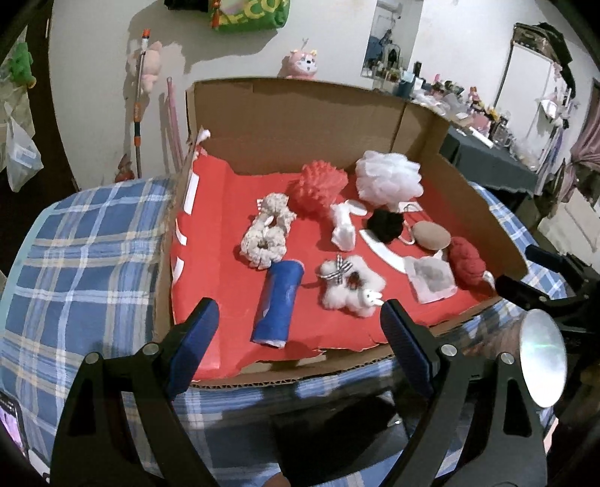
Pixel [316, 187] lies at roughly 236 mm from the camera.
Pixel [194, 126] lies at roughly 225 mm from the camera.
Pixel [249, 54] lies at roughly 801 mm from the camera.
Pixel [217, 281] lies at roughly 179 mm from the camera.
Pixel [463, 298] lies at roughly 214 mm from the camera.
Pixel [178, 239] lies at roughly 170 mm from the camera.
